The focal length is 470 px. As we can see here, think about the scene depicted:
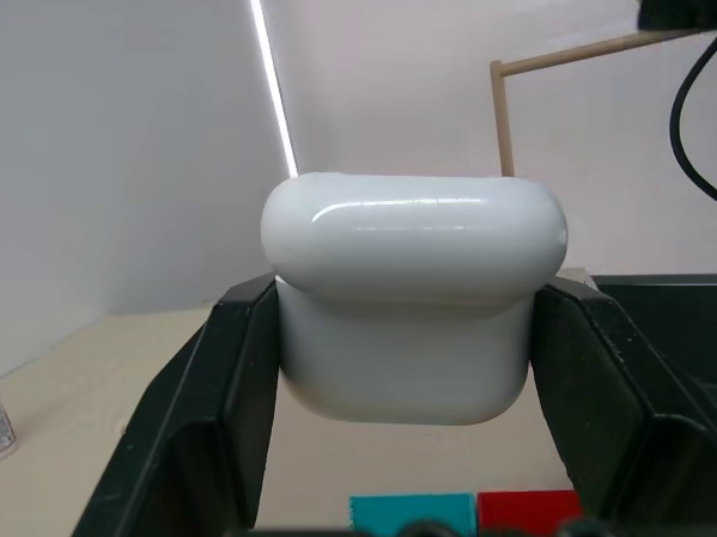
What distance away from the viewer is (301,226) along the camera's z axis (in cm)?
7.4

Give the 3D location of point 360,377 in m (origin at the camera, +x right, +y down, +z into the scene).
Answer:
(0.000, 0.020, 0.088)

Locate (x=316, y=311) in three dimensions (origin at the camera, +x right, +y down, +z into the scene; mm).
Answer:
(-7, 8, 85)

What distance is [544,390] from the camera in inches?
3.33

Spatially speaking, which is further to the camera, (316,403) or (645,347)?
(316,403)

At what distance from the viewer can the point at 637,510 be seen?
6.4 centimetres

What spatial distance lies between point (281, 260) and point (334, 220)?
0.01 meters

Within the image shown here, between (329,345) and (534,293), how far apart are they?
0.04 m

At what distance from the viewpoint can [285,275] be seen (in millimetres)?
79

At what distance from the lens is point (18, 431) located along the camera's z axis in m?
0.50

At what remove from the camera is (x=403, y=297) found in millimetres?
78

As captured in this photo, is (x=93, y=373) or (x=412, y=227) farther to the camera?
(x=93, y=373)

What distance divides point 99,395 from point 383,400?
0.56 m

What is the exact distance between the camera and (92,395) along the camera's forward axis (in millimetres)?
543

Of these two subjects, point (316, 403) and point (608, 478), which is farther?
point (316, 403)

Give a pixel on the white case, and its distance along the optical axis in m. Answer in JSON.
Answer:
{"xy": [414, 296], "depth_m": 0.078}

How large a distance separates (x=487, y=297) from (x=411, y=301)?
0.041 feet

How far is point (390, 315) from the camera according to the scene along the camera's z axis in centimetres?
8.4
